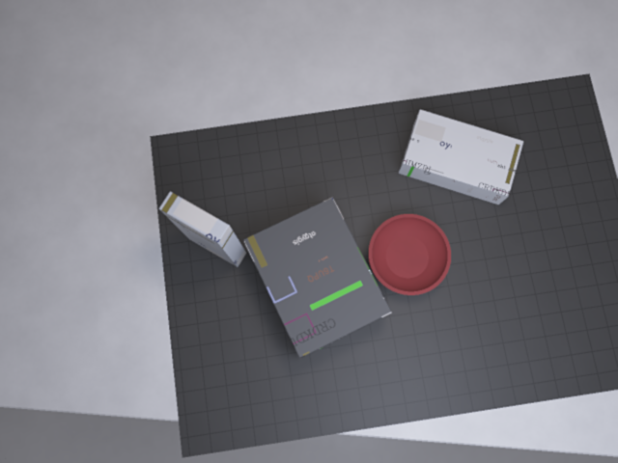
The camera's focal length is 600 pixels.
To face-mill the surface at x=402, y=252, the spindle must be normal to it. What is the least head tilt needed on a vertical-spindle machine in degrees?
0
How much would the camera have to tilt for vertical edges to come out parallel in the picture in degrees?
78
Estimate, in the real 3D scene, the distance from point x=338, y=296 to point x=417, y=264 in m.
0.136
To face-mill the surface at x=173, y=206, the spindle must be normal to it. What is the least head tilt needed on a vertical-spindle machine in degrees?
0
